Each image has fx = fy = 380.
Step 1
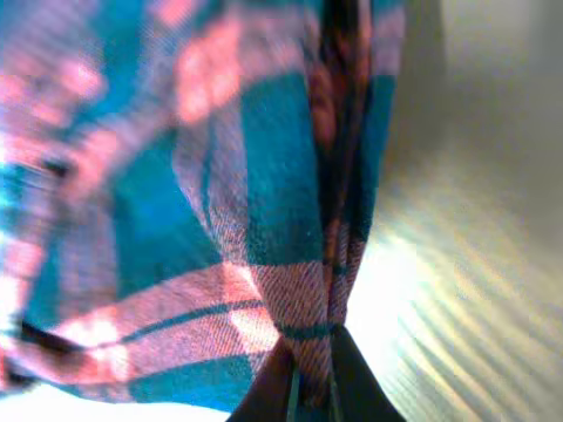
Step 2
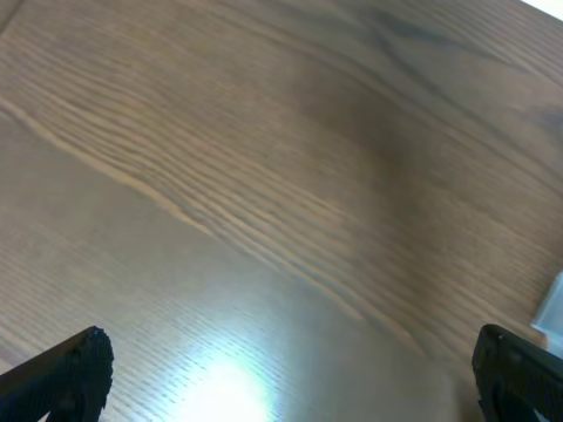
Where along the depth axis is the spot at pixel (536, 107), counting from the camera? 36.3cm
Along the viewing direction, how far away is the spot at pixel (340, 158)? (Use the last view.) 36.3cm
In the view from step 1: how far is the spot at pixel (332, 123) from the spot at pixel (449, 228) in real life 7.1cm
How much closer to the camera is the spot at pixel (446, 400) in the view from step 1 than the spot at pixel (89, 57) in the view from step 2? 20.6cm
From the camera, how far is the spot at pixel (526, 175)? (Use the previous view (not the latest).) 15.5cm
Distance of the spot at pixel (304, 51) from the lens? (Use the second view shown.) 37.6cm
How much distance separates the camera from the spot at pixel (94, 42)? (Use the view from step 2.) 38.2cm
